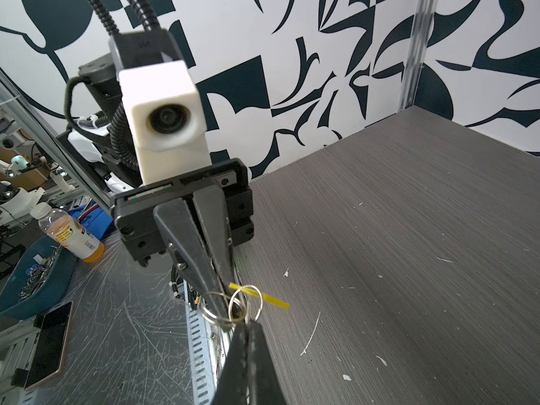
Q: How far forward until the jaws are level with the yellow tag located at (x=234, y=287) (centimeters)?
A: Around 3.3 cm to go.
